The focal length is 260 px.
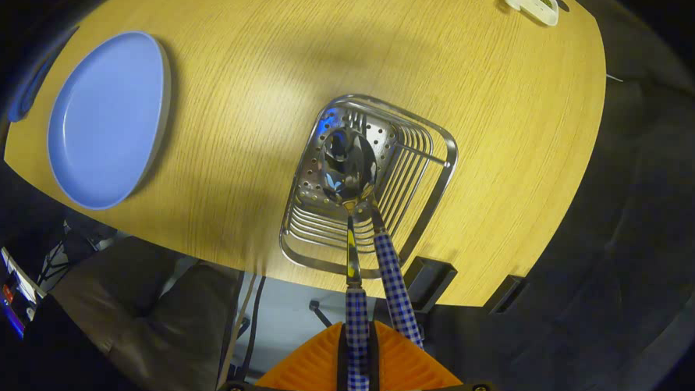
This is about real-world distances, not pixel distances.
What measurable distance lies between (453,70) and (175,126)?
259mm

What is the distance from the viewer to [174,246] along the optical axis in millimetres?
223

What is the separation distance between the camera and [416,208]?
0.252 metres

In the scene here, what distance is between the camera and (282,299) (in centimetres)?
103.7

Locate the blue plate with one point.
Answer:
(105, 122)

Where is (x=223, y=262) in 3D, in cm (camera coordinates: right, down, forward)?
(-13.3, 7.7, 24.1)

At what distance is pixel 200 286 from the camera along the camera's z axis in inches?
17.41

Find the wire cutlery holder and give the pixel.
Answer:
(437, 161)

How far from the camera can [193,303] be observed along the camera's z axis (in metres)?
0.391

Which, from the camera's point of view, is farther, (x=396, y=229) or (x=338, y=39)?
(x=396, y=229)

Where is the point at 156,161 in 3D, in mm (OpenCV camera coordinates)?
(-181, -44, 191)

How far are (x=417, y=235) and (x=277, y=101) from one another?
203mm

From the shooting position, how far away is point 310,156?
0.685 feet

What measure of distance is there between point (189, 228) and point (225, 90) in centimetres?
15.3

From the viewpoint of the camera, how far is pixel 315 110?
0.663ft

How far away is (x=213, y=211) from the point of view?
0.720 ft

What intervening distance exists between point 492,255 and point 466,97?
23.4 cm

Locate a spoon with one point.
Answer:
(347,165)

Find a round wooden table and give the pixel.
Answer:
(292, 36)
